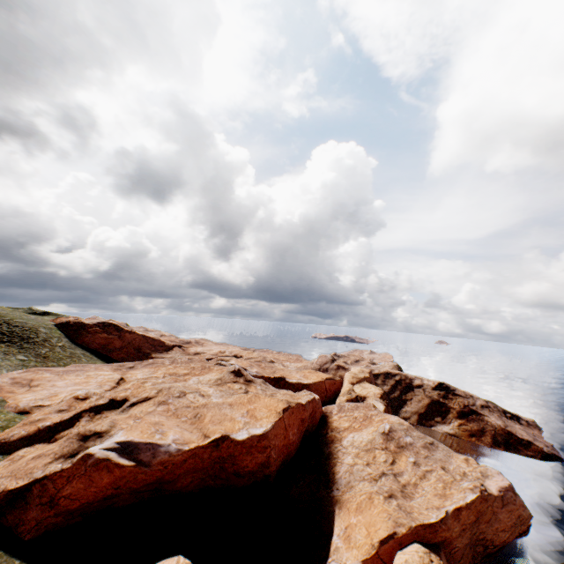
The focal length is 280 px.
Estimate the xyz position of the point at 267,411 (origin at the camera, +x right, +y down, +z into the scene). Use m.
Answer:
(-1.76, 15.65, 34.19)

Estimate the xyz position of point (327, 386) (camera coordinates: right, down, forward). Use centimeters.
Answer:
(1012, 2328, 6288)

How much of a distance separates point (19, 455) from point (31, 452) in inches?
31.0

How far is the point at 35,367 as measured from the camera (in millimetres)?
41312

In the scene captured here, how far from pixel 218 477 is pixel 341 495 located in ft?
44.8

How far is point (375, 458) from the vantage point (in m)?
36.7

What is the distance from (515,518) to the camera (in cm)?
2842

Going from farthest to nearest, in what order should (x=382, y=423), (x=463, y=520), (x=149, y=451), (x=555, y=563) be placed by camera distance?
(x=382, y=423) > (x=555, y=563) > (x=463, y=520) > (x=149, y=451)

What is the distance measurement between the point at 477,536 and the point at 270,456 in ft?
70.4

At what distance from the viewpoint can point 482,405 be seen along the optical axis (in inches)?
2409

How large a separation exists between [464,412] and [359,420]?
30.6m

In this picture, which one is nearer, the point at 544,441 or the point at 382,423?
the point at 382,423

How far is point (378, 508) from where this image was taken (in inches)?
1078

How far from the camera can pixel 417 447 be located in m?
36.9

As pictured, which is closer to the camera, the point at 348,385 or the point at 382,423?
the point at 382,423

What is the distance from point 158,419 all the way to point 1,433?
1397cm

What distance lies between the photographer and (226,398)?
38.6 m

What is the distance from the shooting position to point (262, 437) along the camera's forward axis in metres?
29.5

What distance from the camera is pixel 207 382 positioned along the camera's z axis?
1922 inches

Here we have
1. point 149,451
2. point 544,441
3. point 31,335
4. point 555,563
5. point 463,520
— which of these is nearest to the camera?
point 149,451

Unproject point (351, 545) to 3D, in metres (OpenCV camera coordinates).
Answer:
(6.16, 23.44, 25.12)

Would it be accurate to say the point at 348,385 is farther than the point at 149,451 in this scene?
Yes

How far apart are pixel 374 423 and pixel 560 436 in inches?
2086
